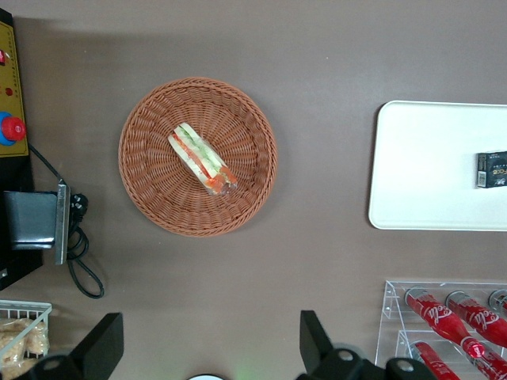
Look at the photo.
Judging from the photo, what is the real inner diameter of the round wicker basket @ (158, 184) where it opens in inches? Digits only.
10.7

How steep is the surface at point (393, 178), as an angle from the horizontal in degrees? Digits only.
1

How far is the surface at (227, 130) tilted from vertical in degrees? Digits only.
89

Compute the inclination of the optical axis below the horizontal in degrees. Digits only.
80

